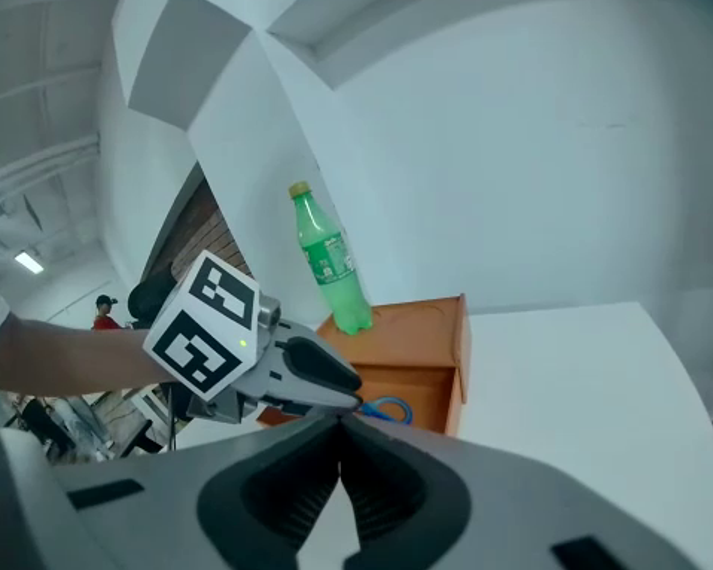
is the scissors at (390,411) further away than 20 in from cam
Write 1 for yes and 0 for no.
0
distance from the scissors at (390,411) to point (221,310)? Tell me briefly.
Looks like 9.3 in.
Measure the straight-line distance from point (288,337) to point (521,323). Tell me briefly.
Around 14.2 in, point to point.
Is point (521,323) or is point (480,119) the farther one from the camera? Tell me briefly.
I think point (480,119).
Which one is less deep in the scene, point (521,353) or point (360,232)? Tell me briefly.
It looks like point (521,353) is nearer.
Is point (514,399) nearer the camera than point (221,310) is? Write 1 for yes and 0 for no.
0
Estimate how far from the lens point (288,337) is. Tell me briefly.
Roughly 8.4 in.
